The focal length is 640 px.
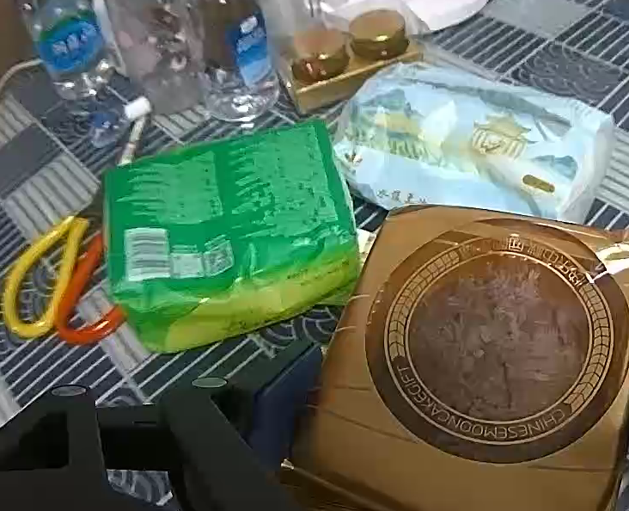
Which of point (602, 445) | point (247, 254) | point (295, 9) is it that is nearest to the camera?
point (602, 445)

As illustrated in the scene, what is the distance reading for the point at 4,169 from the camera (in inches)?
20.30

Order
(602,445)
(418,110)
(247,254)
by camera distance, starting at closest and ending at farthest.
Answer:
(602,445) → (247,254) → (418,110)

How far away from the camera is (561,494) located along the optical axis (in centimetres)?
10.3

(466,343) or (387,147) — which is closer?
(466,343)

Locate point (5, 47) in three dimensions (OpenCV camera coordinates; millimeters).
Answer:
(-394, -236, 698)

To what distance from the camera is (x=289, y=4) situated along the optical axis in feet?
1.579

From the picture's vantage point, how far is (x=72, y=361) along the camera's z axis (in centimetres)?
37.9

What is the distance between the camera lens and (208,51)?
0.442 meters

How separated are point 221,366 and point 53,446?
10.87 inches

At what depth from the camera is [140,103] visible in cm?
49.1

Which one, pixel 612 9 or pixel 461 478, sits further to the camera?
pixel 612 9

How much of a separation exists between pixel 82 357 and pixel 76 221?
0.349 feet

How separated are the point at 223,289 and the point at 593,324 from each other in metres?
0.234

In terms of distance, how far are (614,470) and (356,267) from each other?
0.769 feet

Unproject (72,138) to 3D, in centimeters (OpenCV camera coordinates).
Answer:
(-21.3, -9.4, 52.2)

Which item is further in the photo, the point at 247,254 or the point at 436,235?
the point at 247,254

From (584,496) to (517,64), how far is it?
436 millimetres

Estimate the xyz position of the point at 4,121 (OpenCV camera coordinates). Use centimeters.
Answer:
(-30.8, -11.8, 56.5)

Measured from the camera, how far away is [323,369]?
12.5cm

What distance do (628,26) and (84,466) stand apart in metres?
0.559

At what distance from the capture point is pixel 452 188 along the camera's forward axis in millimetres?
356

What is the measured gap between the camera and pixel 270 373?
0.377 feet
